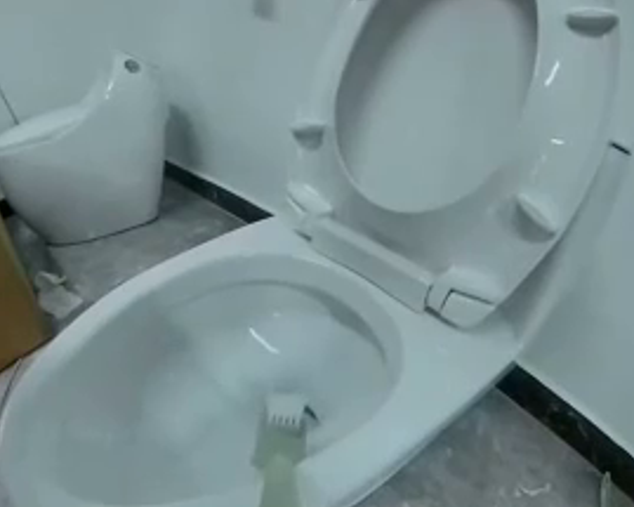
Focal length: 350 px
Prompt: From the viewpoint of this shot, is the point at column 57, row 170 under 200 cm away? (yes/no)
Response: Yes.

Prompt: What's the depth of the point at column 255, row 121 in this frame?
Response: About 116.0 cm.

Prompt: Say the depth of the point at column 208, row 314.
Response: About 45.9 cm.

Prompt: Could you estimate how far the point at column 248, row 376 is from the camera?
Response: About 50.4 cm.

